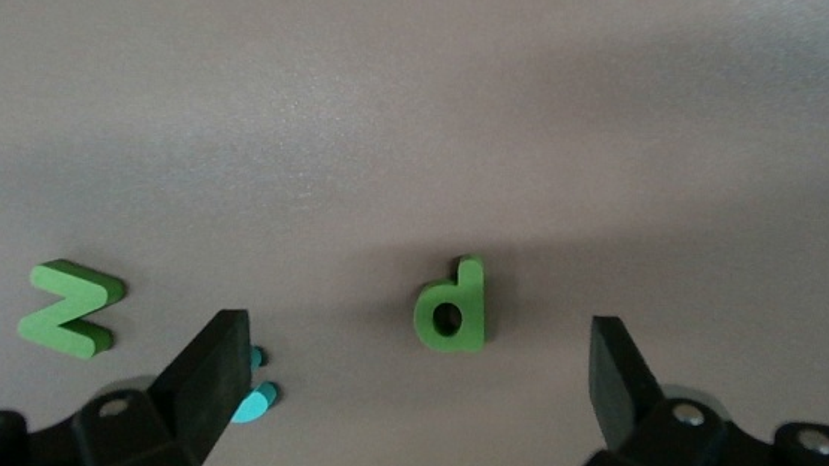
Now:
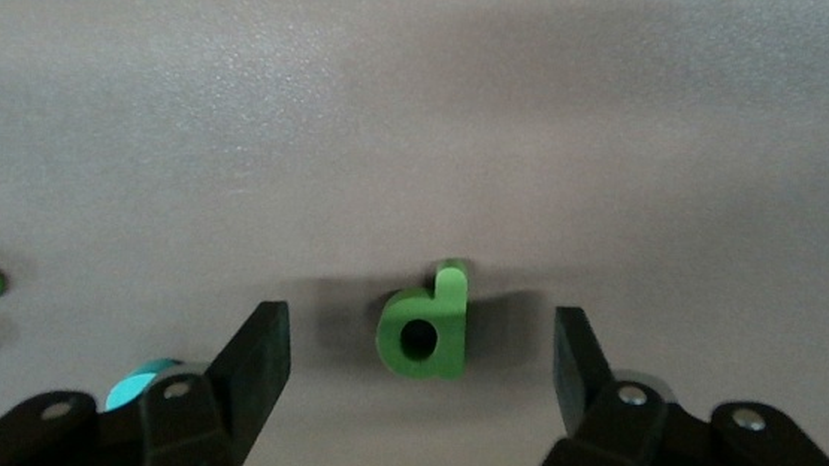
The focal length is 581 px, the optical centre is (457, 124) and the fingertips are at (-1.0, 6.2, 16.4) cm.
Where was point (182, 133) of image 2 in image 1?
[257, 165]
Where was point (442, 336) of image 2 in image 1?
[466, 316]
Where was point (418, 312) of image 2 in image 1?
[446, 297]
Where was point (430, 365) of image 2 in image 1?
[458, 339]
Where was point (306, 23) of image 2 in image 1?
[349, 75]
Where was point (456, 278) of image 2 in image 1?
[475, 269]
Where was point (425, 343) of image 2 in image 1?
[453, 321]
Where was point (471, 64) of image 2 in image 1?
[478, 100]
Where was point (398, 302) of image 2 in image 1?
[430, 289]
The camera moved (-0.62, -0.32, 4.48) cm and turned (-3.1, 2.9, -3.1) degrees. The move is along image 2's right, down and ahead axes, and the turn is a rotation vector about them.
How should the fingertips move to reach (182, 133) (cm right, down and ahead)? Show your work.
In image 1: (257, 165)
Lens distortion: small
Without the rotation = (257, 165) rotated by (3.1, -2.9, 3.1) degrees = (223, 122)
Shift in x = 223 - 182 = 41 px
Pixels from centre = 223 - 457 = -234 px
Depth = (focal length · move right - pixels from centre · move ahead) / shift = (581 · (-0.62) - (-234) · 4.48) / 41 = (-360.22 - (-1048.32)) / 41 = 688.1 / 41 = 16.8 cm
Right of the camera = (x - centre x) · depth / focal length = (182 - 457) · 16.8 / 581 = -8.0 cm
Down from the camera = (y - centre y) · depth / focal length = (133 - 124) · 16.8 / 581 = 0.3 cm
From the fingertips = (right, down, depth) - fingertips = (-8.0, 0.3, 16.8) - (-1.0, 6.2, 16.4) = (-7.0, -5.9, 0.4) cm
Between the fingers? no
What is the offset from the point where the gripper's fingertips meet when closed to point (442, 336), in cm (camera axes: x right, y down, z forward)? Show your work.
In image 1: (466, 316)
Lens distortion: small
Without the rotation = (466, 316) rotated by (3.1, -2.9, 3.1) degrees = (427, 281)
Shift in y = 281 - 336 = -55 px
Pixels from centre = 281 - 124 = 157 px
Depth = (focal length · move down - pixels from centre · move ahead) / shift = (581 · (-0.32) - 157 · 4.48) / (-55) = (-185.92 - 703.36) / (-55) = -889.28 / (-55) = 16.2 cm
Right of the camera = (x - centre x) · depth / focal length = (442 - 457) · 16.2 / 581 = -0.4 cm
Down from the camera = (y - centre y) · depth / focal length = (336 - 124) · 16.2 / 581 = 5.9 cm
From the fingertips = (right, down, depth) - fingertips = (-0.4, 5.9, 16.2) - (-1.0, 6.2, 16.4) = (0.6, -0.3, -0.2) cm
Between the fingers? yes
